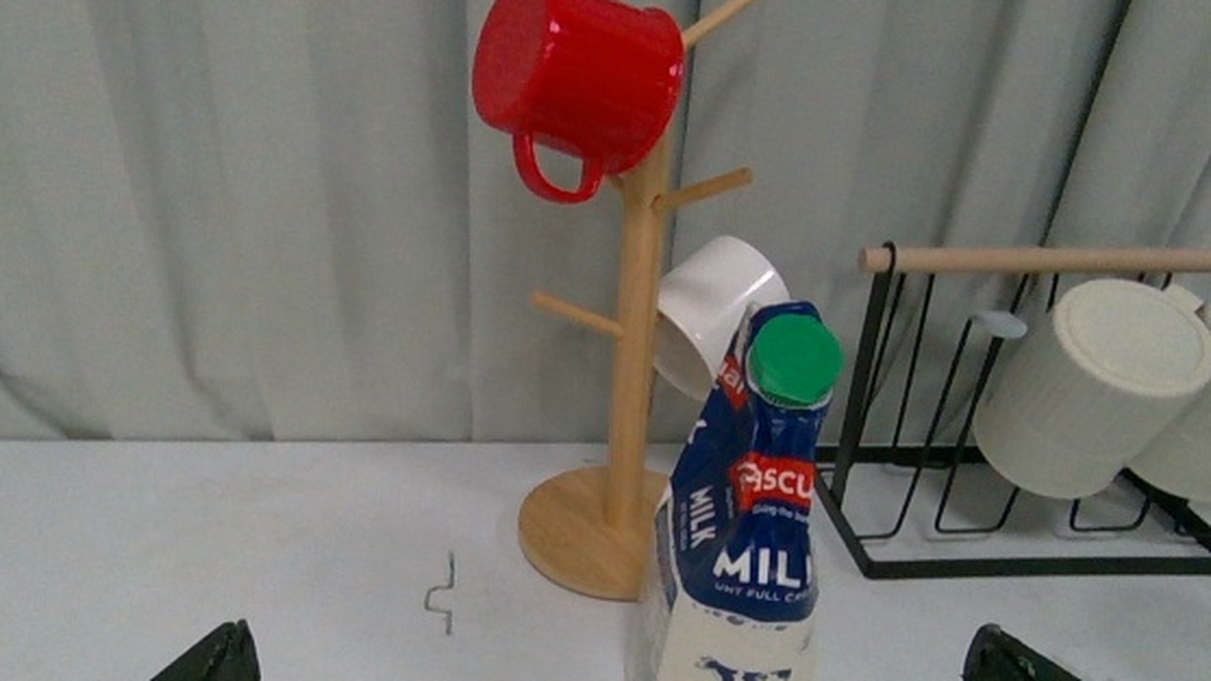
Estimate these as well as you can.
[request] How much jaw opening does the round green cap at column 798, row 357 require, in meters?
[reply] About 0.030 m.
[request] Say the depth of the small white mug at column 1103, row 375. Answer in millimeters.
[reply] About 421 mm.
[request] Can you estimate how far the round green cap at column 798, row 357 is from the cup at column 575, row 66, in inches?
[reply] About 6.1 in.
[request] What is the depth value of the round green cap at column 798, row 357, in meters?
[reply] About 0.294 m.
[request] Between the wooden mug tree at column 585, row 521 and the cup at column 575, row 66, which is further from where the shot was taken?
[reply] The wooden mug tree.
